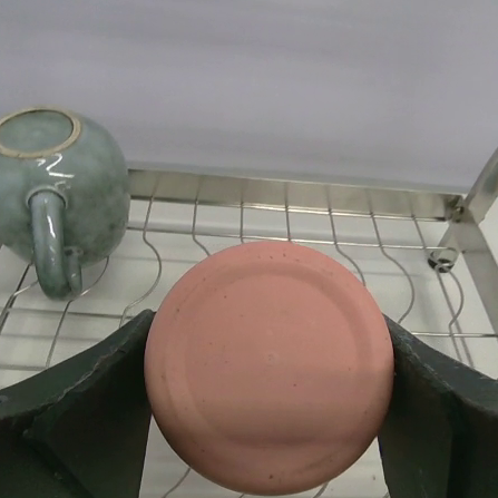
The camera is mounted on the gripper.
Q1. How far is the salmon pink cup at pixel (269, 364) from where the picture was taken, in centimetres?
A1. 10.3

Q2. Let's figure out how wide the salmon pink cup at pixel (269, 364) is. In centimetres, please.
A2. 6.1

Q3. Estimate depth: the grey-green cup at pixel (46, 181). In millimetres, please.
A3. 238

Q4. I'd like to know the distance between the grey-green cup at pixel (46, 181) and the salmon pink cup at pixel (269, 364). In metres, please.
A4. 0.196

